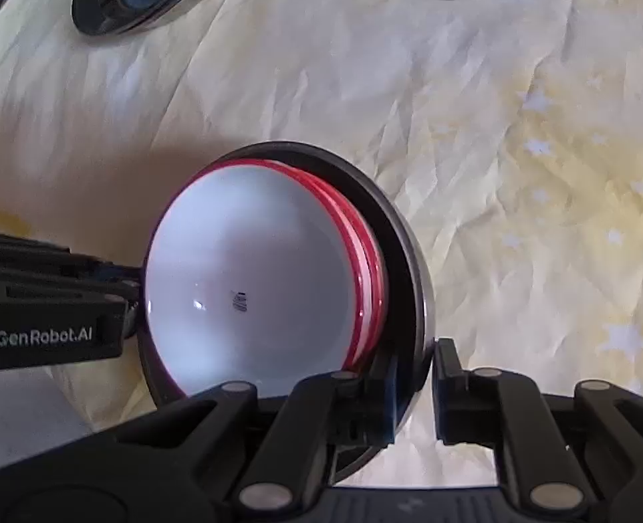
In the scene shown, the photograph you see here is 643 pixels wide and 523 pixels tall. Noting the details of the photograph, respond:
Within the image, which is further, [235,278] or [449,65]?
[449,65]

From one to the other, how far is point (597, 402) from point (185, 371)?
12.5cm

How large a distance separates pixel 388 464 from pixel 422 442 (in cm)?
1.8

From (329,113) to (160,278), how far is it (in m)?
0.110

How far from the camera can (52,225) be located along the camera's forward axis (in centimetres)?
32.1

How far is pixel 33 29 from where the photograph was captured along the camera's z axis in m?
0.405

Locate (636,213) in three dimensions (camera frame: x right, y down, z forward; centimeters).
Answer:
(11.1, -1.7, 14.9)

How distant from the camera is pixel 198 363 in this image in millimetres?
157

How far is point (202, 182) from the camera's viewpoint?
153 mm

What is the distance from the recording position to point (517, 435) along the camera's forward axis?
0.069 metres

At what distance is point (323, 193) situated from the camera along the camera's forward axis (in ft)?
0.450

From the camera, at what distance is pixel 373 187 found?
0.471 ft

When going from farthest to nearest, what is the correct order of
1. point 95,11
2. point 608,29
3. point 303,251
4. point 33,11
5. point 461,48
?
point 33,11 > point 95,11 > point 461,48 > point 608,29 > point 303,251

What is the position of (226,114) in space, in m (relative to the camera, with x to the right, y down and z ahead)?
(-0.052, -0.076, 0.250)

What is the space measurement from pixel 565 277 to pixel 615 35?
10.4cm

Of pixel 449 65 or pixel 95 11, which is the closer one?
pixel 449 65

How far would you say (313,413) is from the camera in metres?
0.083

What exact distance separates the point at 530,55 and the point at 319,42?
105 mm

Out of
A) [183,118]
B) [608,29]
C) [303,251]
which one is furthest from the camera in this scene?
[183,118]

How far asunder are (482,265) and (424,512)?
135 mm

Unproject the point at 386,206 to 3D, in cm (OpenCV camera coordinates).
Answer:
(1.8, -1.6, 13.9)

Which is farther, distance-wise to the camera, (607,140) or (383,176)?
(383,176)

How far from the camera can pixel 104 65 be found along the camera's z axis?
1.046 ft
